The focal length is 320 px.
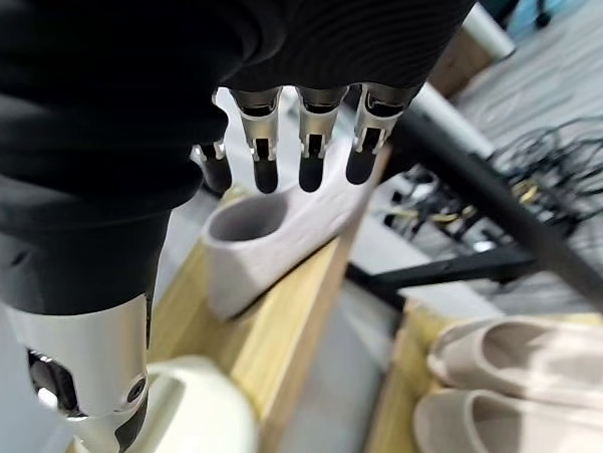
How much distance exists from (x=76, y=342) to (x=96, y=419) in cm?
2.7

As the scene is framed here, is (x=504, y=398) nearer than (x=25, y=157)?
No

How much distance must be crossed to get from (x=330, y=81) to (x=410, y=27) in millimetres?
23

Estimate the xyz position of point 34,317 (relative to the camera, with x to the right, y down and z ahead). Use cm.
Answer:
(-5.3, 1.8, 6.0)

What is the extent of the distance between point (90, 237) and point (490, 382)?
1.398ft

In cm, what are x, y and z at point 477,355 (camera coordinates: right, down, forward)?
(20.0, 14.7, 36.3)

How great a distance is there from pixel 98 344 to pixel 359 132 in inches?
4.58

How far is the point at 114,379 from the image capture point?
7.4 cm

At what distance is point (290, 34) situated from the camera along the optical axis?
68 millimetres

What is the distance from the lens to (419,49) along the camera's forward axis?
0.247ft

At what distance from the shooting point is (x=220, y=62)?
53mm

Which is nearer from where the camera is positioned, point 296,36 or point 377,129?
point 296,36

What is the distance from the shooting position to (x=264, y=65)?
0.252ft

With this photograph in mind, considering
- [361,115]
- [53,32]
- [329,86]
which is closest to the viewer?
[53,32]

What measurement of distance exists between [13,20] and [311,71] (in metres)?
0.058

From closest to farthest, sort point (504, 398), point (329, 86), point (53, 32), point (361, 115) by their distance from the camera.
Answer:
1. point (53, 32)
2. point (329, 86)
3. point (361, 115)
4. point (504, 398)

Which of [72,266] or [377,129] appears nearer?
[72,266]

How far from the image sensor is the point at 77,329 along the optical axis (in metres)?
0.064

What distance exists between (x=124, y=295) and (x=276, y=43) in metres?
0.060

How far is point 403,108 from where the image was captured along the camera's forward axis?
0.112m

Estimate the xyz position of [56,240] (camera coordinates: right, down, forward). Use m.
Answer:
(-0.043, 0.002, 0.054)

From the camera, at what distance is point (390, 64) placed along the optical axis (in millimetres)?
80

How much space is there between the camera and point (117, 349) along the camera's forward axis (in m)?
0.071
